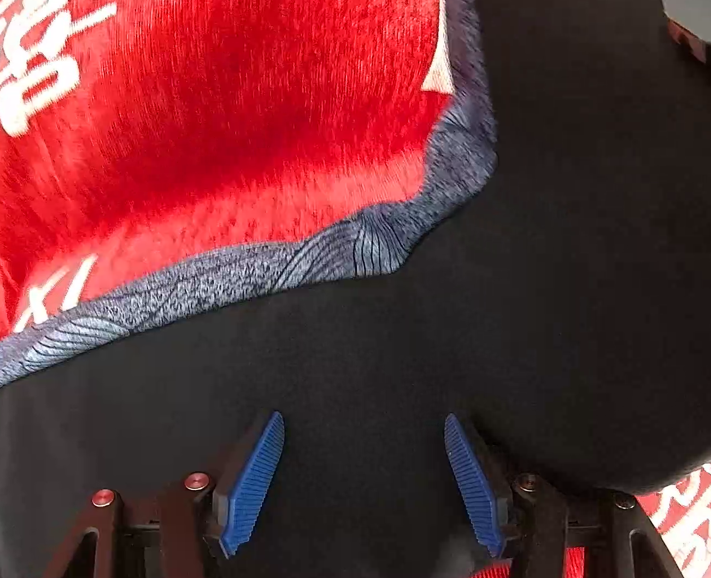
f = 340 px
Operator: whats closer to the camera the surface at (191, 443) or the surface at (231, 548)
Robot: the surface at (231, 548)
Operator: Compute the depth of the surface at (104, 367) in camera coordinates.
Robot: 13.4 centimetres
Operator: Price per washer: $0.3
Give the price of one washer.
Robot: One washer costs $0.3.
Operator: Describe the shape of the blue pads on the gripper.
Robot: The blue pads are long and narrow.
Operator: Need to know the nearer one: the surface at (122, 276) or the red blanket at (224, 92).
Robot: the red blanket at (224, 92)
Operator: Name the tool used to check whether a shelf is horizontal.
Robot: A spirit level
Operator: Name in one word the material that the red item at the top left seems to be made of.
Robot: Fabric
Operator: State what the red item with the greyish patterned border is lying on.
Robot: The red item is lying on a black surface.
